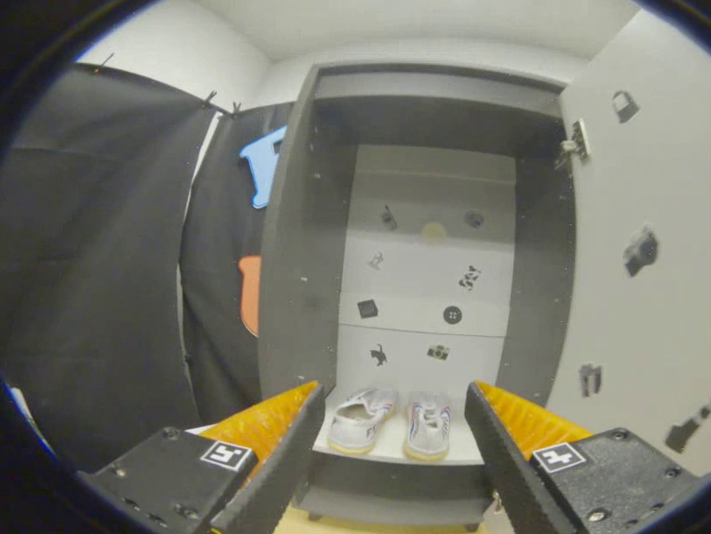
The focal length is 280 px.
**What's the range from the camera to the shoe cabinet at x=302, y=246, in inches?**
Around 14.7 in.

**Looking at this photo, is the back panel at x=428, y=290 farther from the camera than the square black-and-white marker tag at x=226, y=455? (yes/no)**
yes

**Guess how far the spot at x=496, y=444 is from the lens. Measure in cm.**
About 8.0 cm from the camera.

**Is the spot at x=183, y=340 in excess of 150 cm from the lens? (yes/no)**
no

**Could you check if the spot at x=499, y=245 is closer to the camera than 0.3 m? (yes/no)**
no

